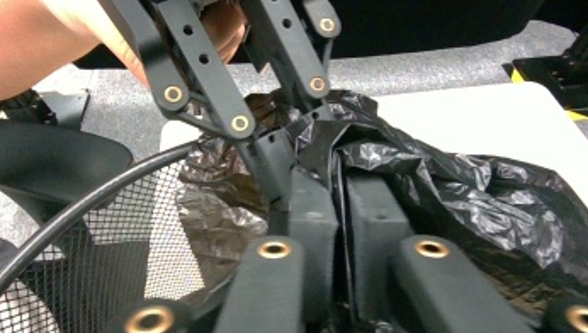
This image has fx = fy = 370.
The camera sees the point at (65, 214) at a depth of 14.6 cm.
The point at (444, 126) is at a depth of 53.3 cm.
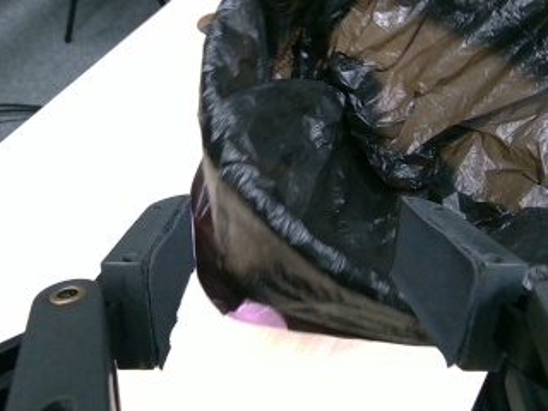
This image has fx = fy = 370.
The camera sees the point at (500, 283) at a depth of 7.1 cm.
The point at (50, 127) is at a depth of 46.8 cm.
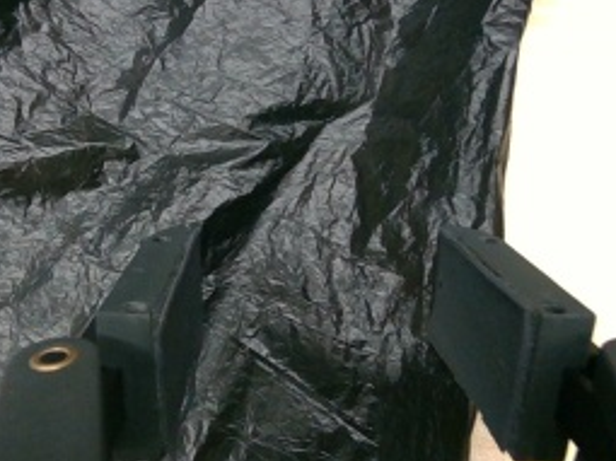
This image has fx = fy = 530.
The camera sees the point at (308, 49) at a depth of 13.5 cm.
The point at (443, 370) is at a depth of 11.2 cm.
